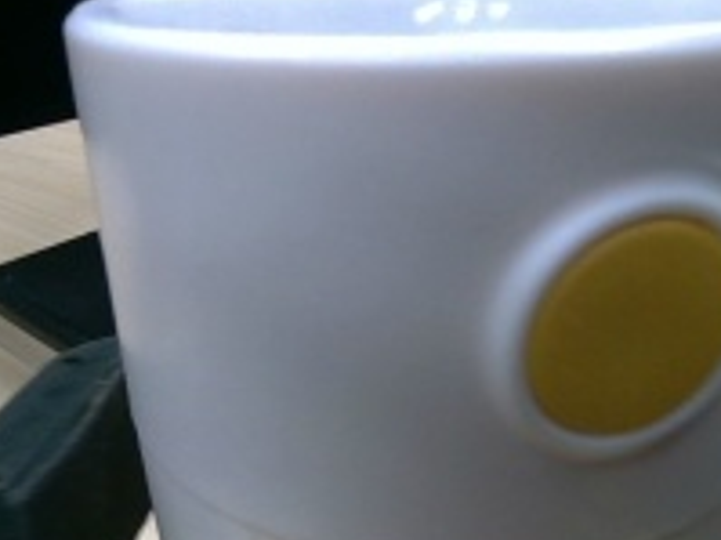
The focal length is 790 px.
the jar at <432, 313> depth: 2.0 in
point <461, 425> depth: 2.1 in
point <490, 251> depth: 1.9 in
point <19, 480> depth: 2.7 in
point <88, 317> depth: 12.1 in
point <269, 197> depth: 2.0 in
